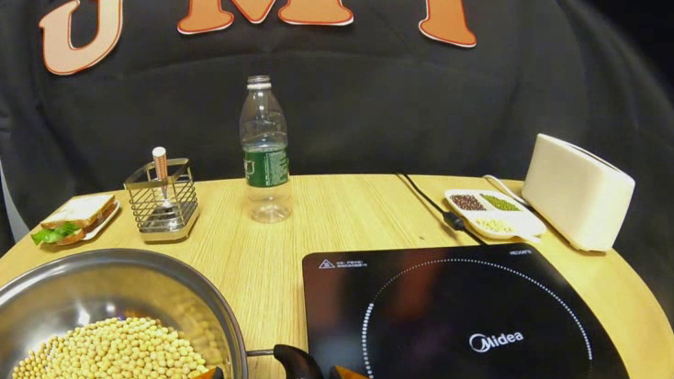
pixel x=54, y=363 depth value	4.4 in.
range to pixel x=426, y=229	16.4 in.
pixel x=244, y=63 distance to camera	21.6 in.
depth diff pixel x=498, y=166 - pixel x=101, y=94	10.6 in.
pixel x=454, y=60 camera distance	24.4 in.
